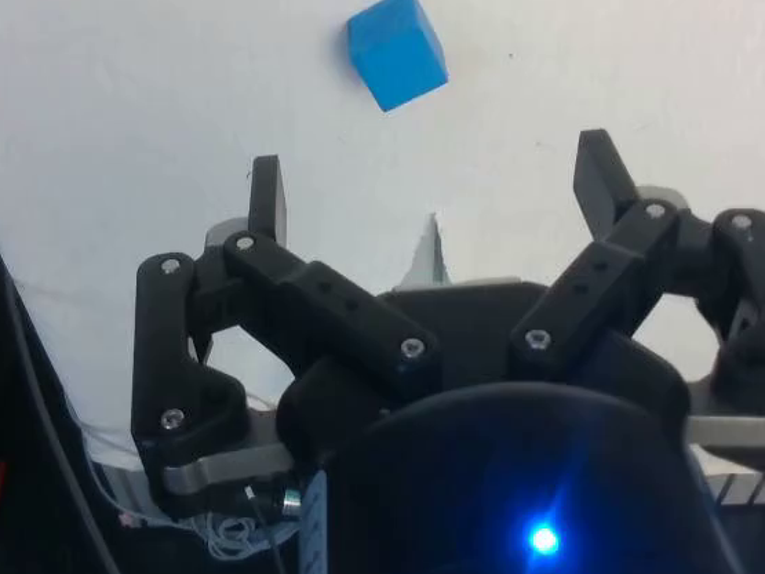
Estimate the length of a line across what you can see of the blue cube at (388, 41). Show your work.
Physical size ≈ 6.8 cm
Opposite edges: (370, 6), (417, 97)
Size in the image = sqrt((417 - 370)^2 + (97 - 6)^2) = 102 px
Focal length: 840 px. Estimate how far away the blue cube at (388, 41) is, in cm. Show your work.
Depth = focal length * physical size / size in the image = 840 * 6.8 / 102 = 56.0 cm
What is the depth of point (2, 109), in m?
0.630
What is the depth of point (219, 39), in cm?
58.6
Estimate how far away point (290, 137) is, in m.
0.643
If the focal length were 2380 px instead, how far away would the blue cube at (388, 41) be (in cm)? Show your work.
Depth = focal length * physical size / size in the image = 2380 * 6.8 / 102 = 158.7 cm
